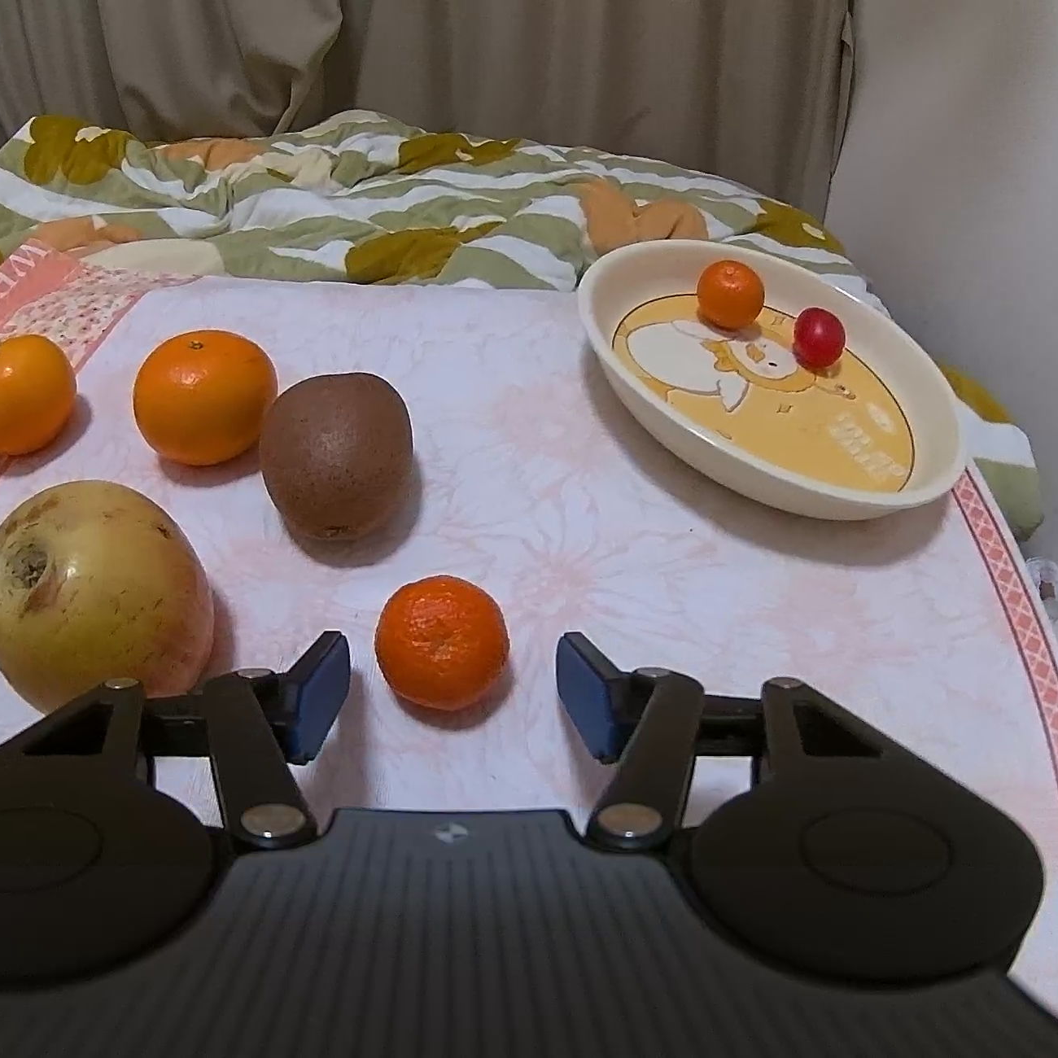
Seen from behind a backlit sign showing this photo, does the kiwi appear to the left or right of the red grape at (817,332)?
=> Right
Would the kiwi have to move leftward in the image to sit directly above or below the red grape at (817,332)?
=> No
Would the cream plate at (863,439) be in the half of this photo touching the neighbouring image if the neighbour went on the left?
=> No
